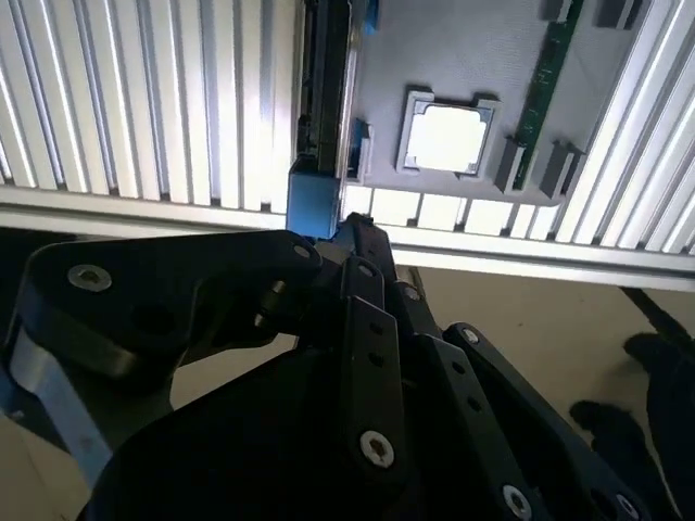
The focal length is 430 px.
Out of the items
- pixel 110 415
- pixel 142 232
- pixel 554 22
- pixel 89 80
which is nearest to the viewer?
pixel 110 415

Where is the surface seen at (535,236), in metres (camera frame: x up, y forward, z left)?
(0.024, 0.359, -0.158)

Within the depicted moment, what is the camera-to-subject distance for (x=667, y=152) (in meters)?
0.323

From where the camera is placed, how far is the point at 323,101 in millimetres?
156

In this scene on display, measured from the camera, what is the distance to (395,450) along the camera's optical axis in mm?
64

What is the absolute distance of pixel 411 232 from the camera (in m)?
0.357

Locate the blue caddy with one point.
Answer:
[315,207]

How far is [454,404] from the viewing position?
0.260 ft

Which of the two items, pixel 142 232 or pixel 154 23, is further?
pixel 142 232

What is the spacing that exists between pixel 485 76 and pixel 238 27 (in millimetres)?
168

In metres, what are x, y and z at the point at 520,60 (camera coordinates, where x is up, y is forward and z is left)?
(0.136, 0.283, -0.115)

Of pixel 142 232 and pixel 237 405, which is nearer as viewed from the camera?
pixel 237 405

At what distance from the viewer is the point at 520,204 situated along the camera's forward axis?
0.344 m

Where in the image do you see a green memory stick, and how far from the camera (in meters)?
[548,77], 0.271 meters

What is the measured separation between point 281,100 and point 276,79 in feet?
0.046

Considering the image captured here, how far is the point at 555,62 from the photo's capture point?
26.5 centimetres

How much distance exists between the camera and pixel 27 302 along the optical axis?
0.064 m

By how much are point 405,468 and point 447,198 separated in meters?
0.298

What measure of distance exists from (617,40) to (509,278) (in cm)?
117.1
